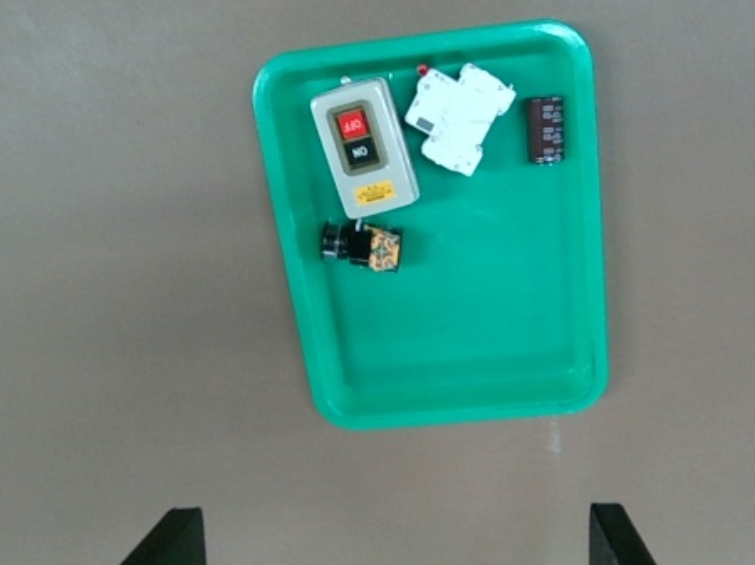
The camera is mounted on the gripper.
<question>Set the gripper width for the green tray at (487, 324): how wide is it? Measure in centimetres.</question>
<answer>~26.3 cm</answer>
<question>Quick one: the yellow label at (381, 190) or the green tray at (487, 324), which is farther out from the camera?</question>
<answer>the green tray</answer>
